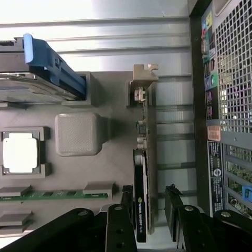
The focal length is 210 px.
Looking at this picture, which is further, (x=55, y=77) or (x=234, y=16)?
(x=234, y=16)

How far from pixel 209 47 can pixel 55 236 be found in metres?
0.241

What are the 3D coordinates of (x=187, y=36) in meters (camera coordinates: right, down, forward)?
(0.083, -0.122, 0.277)

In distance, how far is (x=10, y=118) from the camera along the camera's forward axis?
0.918 feet

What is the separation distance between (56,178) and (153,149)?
13.4cm

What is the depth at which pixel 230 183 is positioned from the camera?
25.6 cm

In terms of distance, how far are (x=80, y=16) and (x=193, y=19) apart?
5.95 inches

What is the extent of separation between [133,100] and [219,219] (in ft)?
0.574

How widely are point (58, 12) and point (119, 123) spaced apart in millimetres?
172

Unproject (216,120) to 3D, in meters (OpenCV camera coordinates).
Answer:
(0.104, -0.006, 0.232)

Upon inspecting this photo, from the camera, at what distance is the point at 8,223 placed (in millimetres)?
258

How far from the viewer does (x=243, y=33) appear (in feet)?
0.547

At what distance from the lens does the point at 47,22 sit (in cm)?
28.7

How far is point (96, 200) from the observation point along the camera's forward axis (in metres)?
0.274

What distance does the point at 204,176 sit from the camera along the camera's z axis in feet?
0.860

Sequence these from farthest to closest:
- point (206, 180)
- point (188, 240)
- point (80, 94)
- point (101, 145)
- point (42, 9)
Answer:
point (42, 9)
point (206, 180)
point (80, 94)
point (101, 145)
point (188, 240)

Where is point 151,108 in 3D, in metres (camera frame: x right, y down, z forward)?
(0.034, -0.024, 0.277)

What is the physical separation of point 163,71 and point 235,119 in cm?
12.7

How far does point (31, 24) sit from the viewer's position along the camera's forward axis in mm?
288

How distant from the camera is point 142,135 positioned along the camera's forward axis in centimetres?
20.4

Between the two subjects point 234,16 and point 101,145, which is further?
point 234,16

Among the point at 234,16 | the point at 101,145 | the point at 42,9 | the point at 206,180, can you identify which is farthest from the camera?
the point at 42,9

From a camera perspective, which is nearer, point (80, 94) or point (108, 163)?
point (80, 94)
